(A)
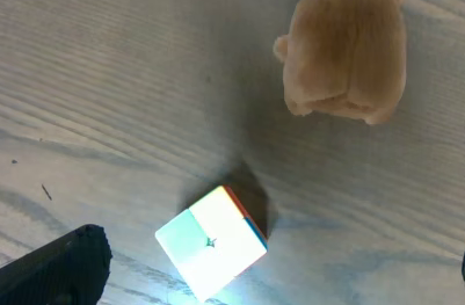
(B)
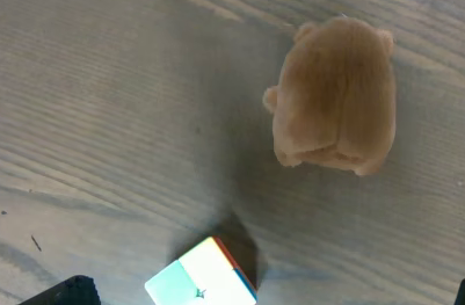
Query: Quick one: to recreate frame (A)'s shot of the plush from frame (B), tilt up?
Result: No
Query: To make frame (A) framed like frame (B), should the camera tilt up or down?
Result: Up
